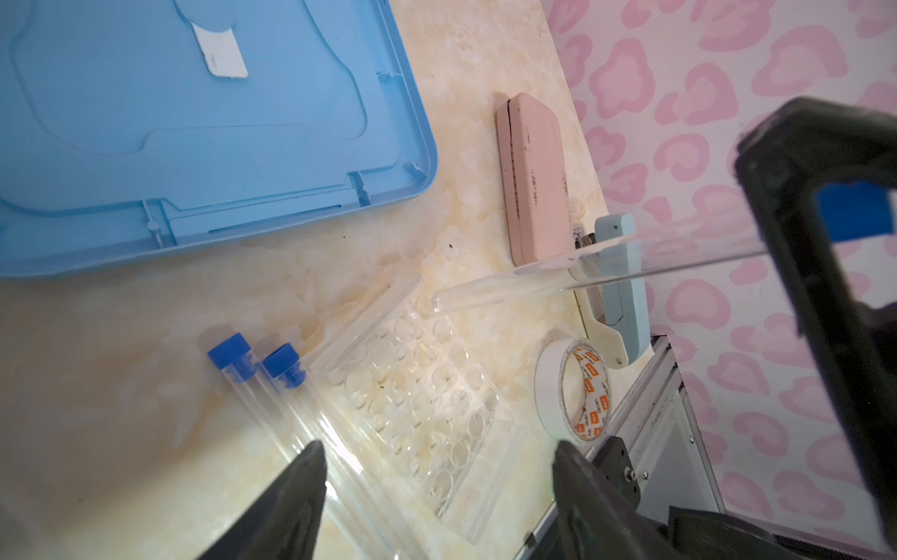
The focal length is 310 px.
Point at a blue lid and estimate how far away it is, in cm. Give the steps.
Position in the image: (281, 364)
Edge pixels: (274, 351), (298, 385)
Apparent span = sqrt((298 - 274)^2 + (385 - 351)^2) = 42 px
Actual span ≈ 2.0 cm
Depth = focal length * actual span / apparent span = 310 * 2.0 / 42 = 14.8 cm
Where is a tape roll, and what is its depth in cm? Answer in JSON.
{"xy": [571, 348], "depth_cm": 28.6}
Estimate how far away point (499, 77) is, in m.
0.335
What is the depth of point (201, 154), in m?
0.160
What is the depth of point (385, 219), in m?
0.223
